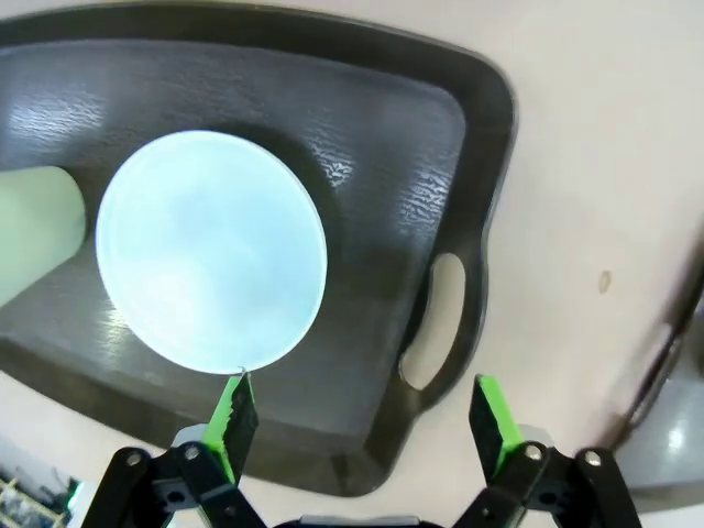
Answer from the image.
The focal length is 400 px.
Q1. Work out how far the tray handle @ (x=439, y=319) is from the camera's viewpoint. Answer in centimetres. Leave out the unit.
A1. 23.7

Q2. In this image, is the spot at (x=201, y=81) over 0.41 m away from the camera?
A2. No.

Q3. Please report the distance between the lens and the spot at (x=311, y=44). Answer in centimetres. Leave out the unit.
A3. 18.0

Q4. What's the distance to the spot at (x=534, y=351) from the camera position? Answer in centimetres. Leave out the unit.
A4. 24.3

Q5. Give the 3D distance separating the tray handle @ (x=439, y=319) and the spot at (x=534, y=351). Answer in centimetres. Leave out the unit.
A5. 7.2

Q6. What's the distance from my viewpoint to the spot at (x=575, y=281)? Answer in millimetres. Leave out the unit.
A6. 225

